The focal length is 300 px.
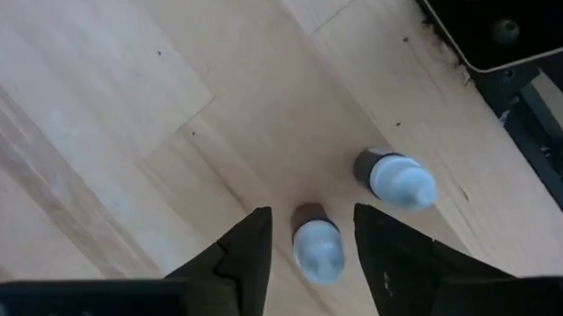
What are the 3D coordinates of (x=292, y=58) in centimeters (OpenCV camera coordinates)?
(0.5, -4.2, 12.5)

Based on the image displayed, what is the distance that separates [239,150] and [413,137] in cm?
7.6

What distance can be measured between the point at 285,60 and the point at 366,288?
10.9 centimetres

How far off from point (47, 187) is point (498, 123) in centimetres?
20.2

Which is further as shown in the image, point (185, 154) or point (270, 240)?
point (185, 154)

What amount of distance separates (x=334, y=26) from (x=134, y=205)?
0.117m

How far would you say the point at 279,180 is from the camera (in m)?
0.131

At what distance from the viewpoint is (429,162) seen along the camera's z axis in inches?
5.10

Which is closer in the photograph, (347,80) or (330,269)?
(330,269)

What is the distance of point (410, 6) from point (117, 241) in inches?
6.46

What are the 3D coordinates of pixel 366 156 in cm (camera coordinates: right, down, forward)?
(3.7, -0.1, 12.9)

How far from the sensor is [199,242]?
5.30 inches

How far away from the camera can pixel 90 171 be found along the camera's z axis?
0.131m

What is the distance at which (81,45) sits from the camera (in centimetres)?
12.5

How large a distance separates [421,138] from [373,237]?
0.062 meters

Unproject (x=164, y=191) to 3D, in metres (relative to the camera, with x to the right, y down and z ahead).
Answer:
(-0.052, 0.015, 0.132)

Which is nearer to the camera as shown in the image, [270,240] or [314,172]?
[270,240]

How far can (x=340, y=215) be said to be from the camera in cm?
13.3

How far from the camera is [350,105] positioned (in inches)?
5.00

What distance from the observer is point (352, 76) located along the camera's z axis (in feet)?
0.412

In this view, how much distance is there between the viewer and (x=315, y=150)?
5.09 inches
